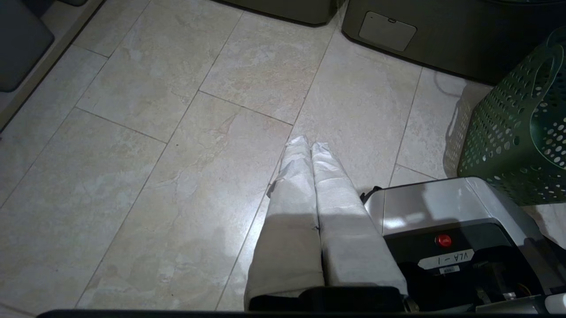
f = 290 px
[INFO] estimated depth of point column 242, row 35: 1028 mm.
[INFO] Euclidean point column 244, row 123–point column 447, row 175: 648 mm.
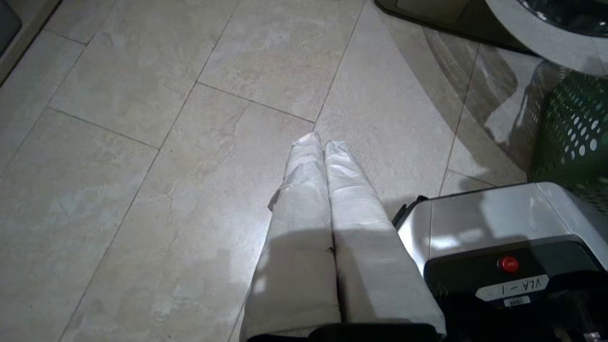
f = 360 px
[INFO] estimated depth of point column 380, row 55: 989 mm.
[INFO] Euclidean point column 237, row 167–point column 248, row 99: 186 mm.
